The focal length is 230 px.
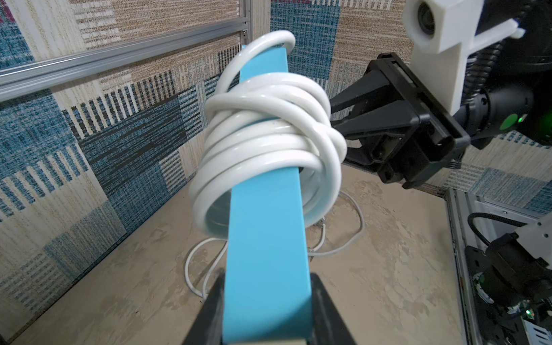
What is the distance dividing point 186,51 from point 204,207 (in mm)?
590

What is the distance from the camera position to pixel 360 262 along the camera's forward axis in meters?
0.54

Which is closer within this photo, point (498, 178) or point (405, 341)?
point (405, 341)

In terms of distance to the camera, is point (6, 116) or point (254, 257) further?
point (6, 116)

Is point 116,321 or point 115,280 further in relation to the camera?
point 115,280

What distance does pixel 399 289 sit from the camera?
502 millimetres

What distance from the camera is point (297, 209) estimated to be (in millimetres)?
93

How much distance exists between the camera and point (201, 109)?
0.68 m

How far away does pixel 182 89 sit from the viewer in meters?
0.59

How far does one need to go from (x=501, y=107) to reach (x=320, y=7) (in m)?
0.56

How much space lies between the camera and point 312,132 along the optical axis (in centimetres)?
9.8

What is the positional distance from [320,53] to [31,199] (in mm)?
727

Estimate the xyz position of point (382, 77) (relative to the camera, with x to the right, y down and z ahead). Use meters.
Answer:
(0.090, -0.077, 0.191)

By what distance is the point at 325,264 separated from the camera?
531mm

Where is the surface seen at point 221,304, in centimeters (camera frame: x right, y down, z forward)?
(-1.9, 4.2, 8.0)

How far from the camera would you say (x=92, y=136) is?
419mm

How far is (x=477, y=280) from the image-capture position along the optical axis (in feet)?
1.66

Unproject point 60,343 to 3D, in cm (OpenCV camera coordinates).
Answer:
(-37.2, 27.6, 39.9)

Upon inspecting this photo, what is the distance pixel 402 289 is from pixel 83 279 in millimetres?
668

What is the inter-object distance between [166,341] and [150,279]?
0.12 metres

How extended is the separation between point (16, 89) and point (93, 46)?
5.29 inches

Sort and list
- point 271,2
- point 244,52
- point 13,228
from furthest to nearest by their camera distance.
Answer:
point 271,2 → point 13,228 → point 244,52

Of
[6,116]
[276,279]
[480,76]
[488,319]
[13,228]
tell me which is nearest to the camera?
[276,279]
